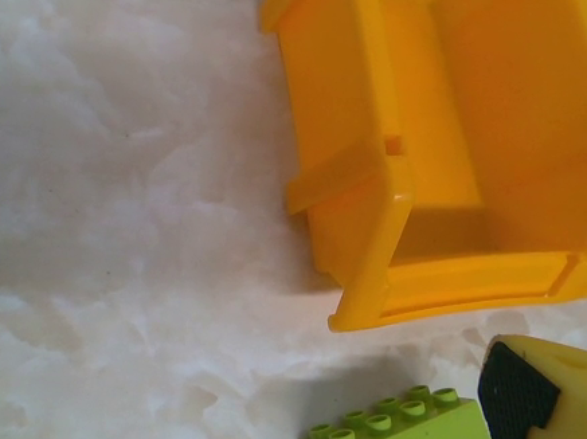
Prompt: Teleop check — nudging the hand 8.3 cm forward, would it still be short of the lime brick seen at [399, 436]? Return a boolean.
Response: false

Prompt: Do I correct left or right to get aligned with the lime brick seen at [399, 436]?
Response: right

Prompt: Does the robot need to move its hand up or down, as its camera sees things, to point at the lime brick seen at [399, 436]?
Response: down

